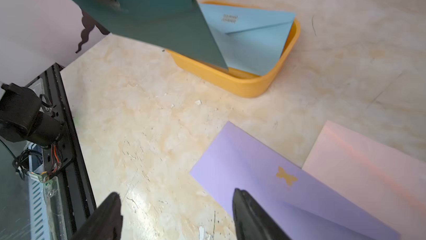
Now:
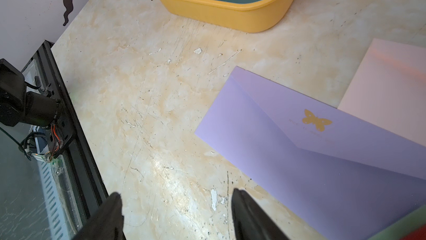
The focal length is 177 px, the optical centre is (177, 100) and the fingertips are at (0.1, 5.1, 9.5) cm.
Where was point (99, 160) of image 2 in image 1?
[96, 186]
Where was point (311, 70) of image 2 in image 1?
[284, 135]
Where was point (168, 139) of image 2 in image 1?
[165, 175]
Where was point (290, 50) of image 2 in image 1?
[270, 116]
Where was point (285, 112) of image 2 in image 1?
[264, 165]
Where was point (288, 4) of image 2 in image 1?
[270, 81]
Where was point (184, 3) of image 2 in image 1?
[191, 64]
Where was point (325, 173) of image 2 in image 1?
[292, 221]
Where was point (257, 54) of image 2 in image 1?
[245, 115]
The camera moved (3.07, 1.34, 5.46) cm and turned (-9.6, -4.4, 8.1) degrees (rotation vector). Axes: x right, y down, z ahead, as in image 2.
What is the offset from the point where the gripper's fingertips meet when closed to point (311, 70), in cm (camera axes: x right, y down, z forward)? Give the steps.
Match in image 1: (284, 135)
Lens distortion: small, but non-square pixels can throw off triangulation
Depth by eye ≈ 21.3 cm
Right of the camera ≈ 16.3 cm
Down from the camera ≈ -3.3 cm
From the fingertips = (right, down, depth) − fingertips = (16.3, -3.3, 21.3) − (0.1, 5.1, 9.5) = (16.2, -8.4, 11.8) cm
Between the fingers? no
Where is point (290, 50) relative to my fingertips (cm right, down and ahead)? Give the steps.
Match in image 1: (270, 116)
Lens distortion: small, but non-square pixels can throw off triangulation
Depth by eye ≈ 23.2 cm
Right of the camera ≈ 14.9 cm
Down from the camera ≈ -6.1 cm
From the fingertips = (right, down, depth) − fingertips = (14.9, -6.1, 23.2) − (0.1, 5.1, 9.5) = (14.8, -11.2, 13.7) cm
Between the fingers? no
